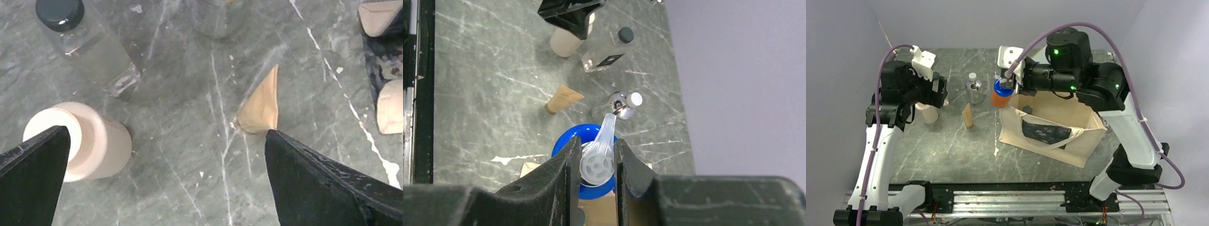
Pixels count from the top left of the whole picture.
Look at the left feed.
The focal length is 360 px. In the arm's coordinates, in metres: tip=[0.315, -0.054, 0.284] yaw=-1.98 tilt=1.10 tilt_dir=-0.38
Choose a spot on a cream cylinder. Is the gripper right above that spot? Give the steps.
Cream cylinder: at (88, 140)
Going straight down, the gripper lands at: (190, 161)
Error right in the image ≈ -0.078 m
Error up in the image ≈ 0.011 m
Image right, in the arm's axes = (cos(yaw), sin(yaw)) = (cos(-1.98), sin(-1.98)) = (-0.398, -0.917)
Image up, in the arm's axes = (-sin(yaw), cos(yaw)) = (0.917, -0.398)
Move = error right × image right + error up × image up = -0.078 × (-0.398, -0.917) + 0.011 × (0.917, -0.398) = (0.041, 0.067) m
Goal = tip + move = (0.315, -0.054) + (0.041, 0.067) = (0.356, 0.013) m
Length of the move = √(0.041² + 0.067²) = 0.079 m
Lined up (within 0.02 m)? 0.079 ≥ 0.02, so no
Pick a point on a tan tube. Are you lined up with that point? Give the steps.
Tan tube: at (261, 103)
Going straight down, the gripper lands at: (190, 161)
Error right in the image ≈ 0.065 m
Error up in the image ≈ 0.043 m
Image right, in the arm's axes = (cos(yaw), sin(yaw)) = (cos(-1.98), sin(-1.98)) = (-0.398, -0.917)
Image up, in the arm's axes = (-sin(yaw), cos(yaw)) = (0.917, -0.398)
Move = error right × image right + error up × image up = 0.065 × (-0.398, -0.917) + 0.043 × (0.917, -0.398) = (0.014, -0.077) m
Goal = tip + move = (0.315, -0.054) + (0.014, -0.077) = (0.329, -0.131) m
Length of the move = √(0.014² + (-0.077)²) = 0.078 m
Lined up (within 0.02 m)? 0.078 ≥ 0.02, so no
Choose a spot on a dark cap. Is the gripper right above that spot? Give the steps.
Dark cap: at (60, 6)
Going straight down, the gripper lands at: (190, 161)
Error right in the image ≈ -0.091 m
Error up in the image ≈ 0.108 m
Image right, in the arm's axes = (cos(yaw), sin(yaw)) = (cos(-1.98), sin(-1.98)) = (-0.398, -0.917)
Image up, in the arm's axes = (-sin(yaw), cos(yaw)) = (0.917, -0.398)
Move = error right × image right + error up × image up = -0.091 × (-0.398, -0.917) + 0.108 × (0.917, -0.398) = (0.135, 0.040) m
Goal = tip + move = (0.315, -0.054) + (0.135, 0.040) = (0.450, -0.014) m
Length of the move = √(0.135² + 0.040²) = 0.141 m
Lined up (within 0.02 m)? 0.141 ≥ 0.02, so no
